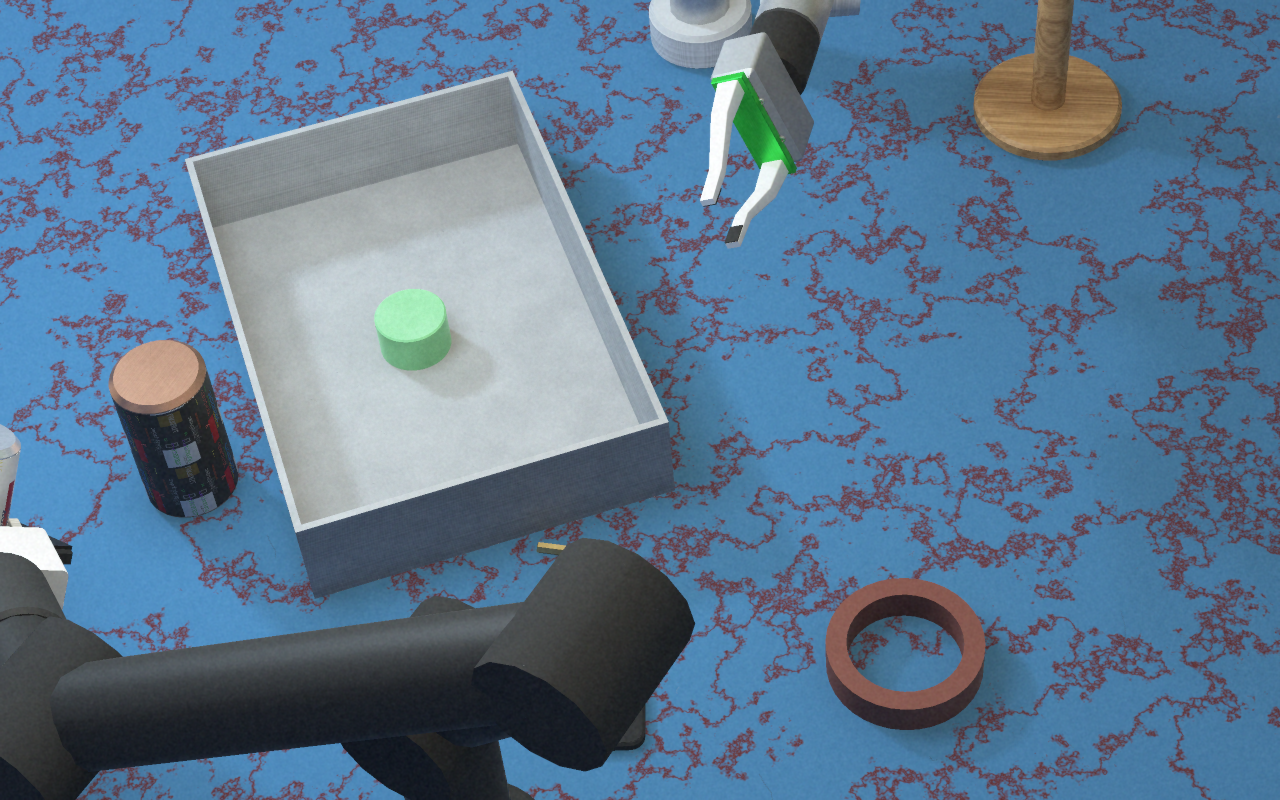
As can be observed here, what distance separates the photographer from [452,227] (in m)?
1.859

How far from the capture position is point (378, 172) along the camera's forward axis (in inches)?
74.40

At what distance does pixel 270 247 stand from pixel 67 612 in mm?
354

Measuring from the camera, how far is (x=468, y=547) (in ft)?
5.428

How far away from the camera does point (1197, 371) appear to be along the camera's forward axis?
1.719 m

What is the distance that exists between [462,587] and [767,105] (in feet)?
1.266

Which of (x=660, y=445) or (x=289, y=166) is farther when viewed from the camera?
(x=289, y=166)

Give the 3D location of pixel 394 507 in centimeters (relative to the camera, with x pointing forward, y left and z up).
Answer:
(159.8, 16.3, -7.1)

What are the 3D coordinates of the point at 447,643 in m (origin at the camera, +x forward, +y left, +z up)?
(1.208, 0.097, -0.122)

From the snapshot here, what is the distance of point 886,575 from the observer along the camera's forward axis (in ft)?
5.322

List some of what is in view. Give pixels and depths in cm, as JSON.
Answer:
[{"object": "cylinder", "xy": [413, 329], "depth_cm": 174.7}]

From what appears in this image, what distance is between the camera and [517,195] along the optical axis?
1877 millimetres

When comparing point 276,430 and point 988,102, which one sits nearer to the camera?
point 276,430

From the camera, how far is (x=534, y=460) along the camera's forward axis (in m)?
1.611

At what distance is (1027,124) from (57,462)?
78.0cm

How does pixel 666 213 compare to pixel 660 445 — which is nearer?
pixel 660 445

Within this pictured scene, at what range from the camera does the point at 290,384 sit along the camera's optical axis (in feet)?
5.793

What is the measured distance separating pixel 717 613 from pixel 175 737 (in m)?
0.452
